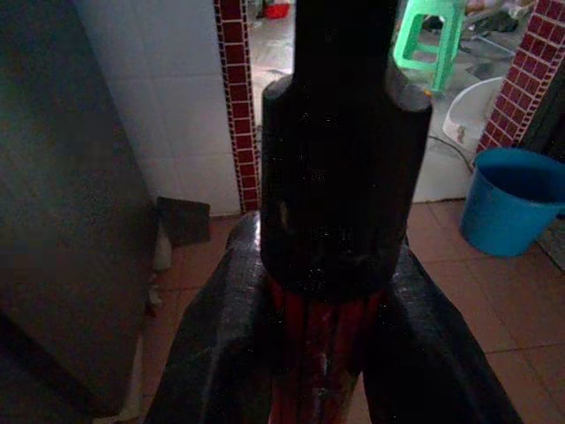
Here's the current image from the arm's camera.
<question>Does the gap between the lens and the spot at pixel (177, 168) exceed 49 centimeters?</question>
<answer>Yes</answer>
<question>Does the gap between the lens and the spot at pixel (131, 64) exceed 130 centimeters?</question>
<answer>No</answer>
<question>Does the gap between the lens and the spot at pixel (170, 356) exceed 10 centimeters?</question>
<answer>No</answer>
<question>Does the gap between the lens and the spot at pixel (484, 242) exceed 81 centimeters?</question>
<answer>Yes</answer>
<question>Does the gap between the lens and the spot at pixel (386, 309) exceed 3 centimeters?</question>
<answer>Yes</answer>
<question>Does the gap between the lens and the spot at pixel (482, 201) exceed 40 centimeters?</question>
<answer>Yes</answer>
